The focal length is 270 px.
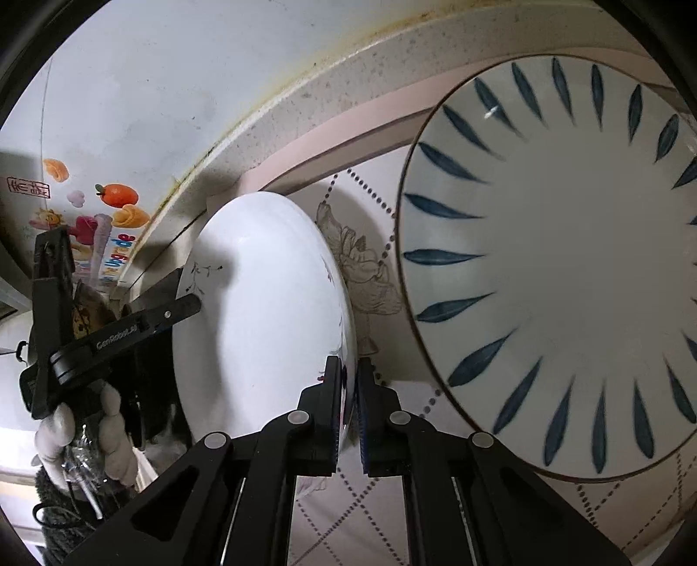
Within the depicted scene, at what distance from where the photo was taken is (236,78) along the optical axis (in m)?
0.13

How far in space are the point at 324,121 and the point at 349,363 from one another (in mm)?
165

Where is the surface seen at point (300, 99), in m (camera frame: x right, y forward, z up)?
(-0.032, 0.148, 0.135)

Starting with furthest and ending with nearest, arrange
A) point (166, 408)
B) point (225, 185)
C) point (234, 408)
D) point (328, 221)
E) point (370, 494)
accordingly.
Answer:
point (166, 408) > point (225, 185) > point (234, 408) > point (328, 221) > point (370, 494)

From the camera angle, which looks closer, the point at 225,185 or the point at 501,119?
the point at 501,119

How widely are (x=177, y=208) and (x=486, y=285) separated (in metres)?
0.32

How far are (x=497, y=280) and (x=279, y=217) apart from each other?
0.412 feet

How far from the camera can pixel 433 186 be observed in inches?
4.15

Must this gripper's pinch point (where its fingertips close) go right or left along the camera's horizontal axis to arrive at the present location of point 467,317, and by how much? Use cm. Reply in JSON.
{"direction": "right", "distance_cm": 4.8}

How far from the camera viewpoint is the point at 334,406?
85mm

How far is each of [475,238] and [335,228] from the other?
0.08 metres

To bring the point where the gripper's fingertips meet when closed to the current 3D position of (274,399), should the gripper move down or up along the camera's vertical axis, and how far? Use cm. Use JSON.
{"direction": "down", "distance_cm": 3.5}

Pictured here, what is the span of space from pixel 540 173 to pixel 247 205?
0.17m

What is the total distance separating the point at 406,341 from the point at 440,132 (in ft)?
0.33

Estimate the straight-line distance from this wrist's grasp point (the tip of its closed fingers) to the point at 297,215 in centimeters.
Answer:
8.3

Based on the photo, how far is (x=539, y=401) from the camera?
8.6 centimetres

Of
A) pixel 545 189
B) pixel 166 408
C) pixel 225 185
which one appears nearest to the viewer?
pixel 545 189

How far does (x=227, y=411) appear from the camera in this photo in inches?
7.55

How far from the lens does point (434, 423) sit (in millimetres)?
112

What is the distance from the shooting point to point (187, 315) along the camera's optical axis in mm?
197

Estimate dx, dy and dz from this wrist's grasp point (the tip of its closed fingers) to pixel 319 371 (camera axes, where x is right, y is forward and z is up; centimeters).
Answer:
(-1.7, 2.2, -0.7)

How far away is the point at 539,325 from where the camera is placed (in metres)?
0.09

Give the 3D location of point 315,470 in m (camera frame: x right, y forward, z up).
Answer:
(-0.009, 0.063, -0.048)

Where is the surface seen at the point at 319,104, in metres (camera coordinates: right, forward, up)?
(-0.020, 0.151, 0.132)

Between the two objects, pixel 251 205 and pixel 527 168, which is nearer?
pixel 527 168

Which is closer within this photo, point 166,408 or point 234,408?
point 234,408

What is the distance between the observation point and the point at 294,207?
13.3 cm
